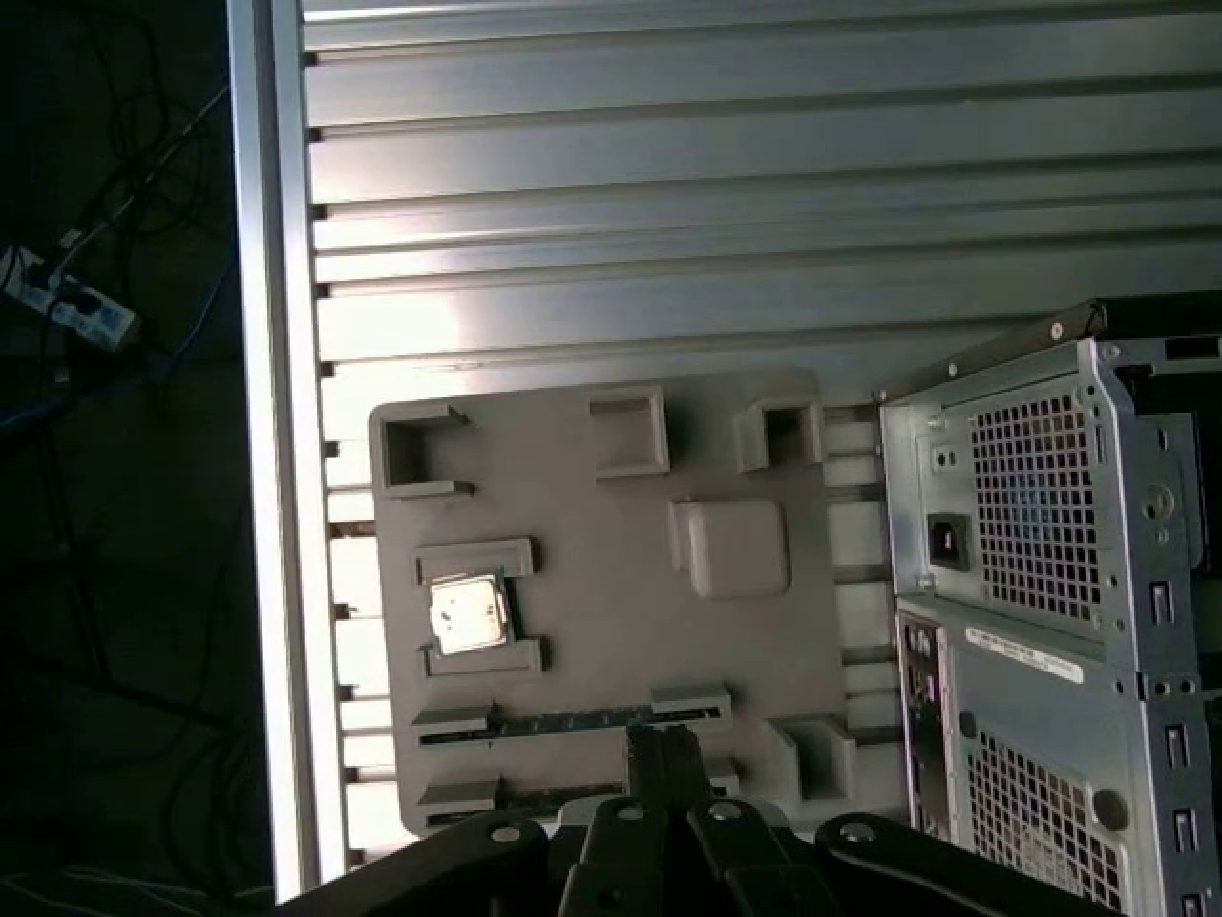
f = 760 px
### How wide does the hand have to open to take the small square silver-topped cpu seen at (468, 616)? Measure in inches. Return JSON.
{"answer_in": 1.4}

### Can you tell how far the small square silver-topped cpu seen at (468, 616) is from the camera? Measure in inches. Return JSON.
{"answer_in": 13.7}

